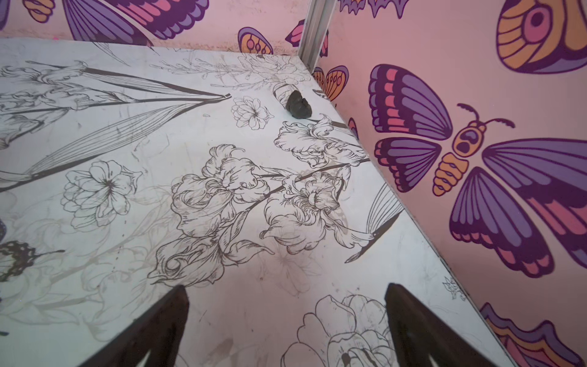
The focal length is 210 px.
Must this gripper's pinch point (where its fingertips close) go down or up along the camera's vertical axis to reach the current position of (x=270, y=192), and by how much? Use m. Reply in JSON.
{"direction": "up", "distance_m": 0.039}

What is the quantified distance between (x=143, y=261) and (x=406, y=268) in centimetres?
22.9

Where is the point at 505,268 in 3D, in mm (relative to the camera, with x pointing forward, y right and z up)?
(210, 222, -84)

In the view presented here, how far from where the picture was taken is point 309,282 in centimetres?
17.4

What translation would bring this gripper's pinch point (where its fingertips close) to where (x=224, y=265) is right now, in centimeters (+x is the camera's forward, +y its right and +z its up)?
(7.1, -5.1, -1.3)

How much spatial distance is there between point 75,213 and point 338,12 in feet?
1.470

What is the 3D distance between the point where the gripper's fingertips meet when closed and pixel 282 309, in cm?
7.5

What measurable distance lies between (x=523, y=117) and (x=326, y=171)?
0.594 ft

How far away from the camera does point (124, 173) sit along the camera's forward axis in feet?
0.621

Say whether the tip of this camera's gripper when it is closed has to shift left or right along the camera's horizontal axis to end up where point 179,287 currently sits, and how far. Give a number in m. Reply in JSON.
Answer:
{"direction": "left", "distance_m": 0.049}

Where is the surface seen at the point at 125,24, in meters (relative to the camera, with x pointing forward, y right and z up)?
(0.314, -0.248, 0.222)

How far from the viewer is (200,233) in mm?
175

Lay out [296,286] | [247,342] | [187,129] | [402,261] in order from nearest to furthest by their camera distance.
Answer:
[247,342], [296,286], [402,261], [187,129]

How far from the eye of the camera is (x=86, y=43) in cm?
28.1

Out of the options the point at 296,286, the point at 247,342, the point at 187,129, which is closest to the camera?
the point at 247,342

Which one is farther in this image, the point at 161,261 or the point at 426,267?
the point at 426,267

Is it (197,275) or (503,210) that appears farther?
(503,210)

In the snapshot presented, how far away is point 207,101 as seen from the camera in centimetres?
27.3

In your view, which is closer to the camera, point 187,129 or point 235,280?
point 235,280

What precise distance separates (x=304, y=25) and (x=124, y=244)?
0.451 metres

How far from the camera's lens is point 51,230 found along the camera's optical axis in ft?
0.496

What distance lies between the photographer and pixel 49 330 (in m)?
0.123

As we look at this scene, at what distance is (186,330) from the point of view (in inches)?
5.41

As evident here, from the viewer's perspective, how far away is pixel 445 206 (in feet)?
0.832

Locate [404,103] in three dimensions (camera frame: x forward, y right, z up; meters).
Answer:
(0.283, 0.160, 0.098)

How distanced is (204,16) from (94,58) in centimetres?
17.4

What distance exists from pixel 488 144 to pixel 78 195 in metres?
0.381
